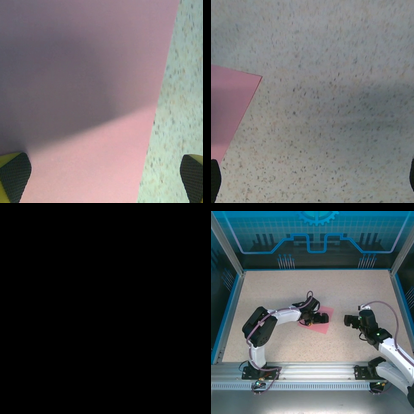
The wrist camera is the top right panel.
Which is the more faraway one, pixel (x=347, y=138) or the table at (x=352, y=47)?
table at (x=352, y=47)

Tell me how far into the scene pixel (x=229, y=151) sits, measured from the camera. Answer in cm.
24.3

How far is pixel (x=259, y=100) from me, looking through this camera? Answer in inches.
10.3

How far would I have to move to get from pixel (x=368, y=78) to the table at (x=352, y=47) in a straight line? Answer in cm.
5.2

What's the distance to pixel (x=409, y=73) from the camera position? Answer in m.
0.238

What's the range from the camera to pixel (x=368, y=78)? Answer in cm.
24.6

